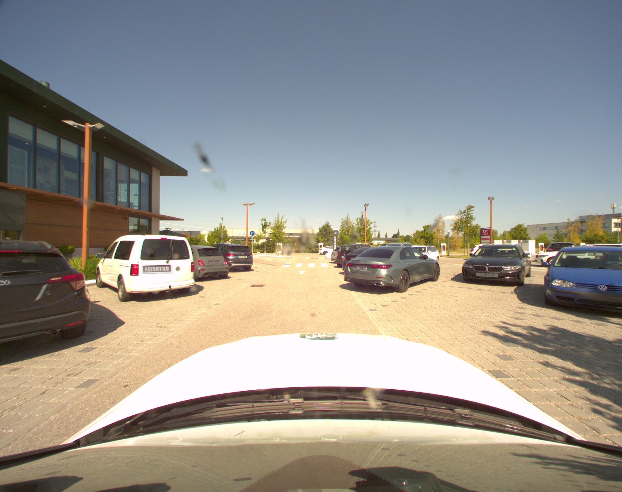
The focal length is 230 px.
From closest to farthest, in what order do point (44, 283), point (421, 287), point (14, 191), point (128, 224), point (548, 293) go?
point (44, 283), point (548, 293), point (421, 287), point (14, 191), point (128, 224)

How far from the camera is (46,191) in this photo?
40.1ft

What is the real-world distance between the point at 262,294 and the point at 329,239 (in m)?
37.4

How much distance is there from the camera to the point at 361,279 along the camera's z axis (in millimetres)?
7446

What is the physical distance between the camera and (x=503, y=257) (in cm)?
899

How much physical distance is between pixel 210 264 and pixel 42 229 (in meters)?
11.8

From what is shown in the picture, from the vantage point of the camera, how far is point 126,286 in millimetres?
6167

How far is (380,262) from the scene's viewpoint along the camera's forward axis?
23.4 ft

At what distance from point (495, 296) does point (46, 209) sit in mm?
22223

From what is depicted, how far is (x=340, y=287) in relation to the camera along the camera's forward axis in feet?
27.4

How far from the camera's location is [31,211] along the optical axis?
12.9 meters

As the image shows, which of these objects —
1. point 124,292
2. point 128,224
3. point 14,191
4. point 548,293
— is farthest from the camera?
point 128,224

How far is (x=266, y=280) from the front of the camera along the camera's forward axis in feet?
33.2

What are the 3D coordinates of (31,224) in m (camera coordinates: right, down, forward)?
(-15.65, -1.08, 12.80)

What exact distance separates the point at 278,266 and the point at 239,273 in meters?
4.89

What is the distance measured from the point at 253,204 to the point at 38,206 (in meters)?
15.3

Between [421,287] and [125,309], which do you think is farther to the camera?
[421,287]

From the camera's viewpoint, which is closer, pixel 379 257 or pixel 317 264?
pixel 379 257

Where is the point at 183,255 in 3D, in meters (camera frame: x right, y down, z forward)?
(-3.87, 0.31, 6.81)

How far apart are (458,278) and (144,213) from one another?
75.7 feet

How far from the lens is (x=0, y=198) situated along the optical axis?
10702 millimetres

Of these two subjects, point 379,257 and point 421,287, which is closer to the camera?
point 379,257

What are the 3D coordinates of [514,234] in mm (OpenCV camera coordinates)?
(42514, -2119, 49737)
